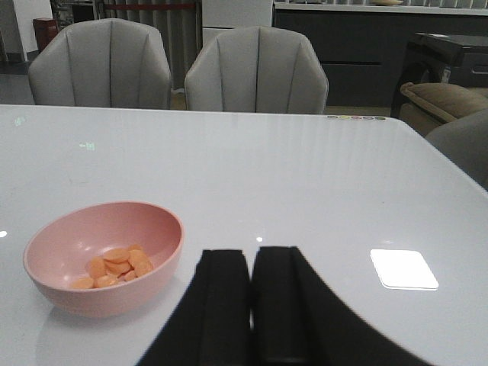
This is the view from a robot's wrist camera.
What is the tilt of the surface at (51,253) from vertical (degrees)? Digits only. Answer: 26
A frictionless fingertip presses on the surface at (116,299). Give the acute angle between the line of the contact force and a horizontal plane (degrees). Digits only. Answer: 16
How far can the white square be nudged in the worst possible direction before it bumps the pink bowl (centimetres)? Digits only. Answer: 20.3
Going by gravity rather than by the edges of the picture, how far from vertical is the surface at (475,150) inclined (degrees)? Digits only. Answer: 13
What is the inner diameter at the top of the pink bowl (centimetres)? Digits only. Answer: 12.7
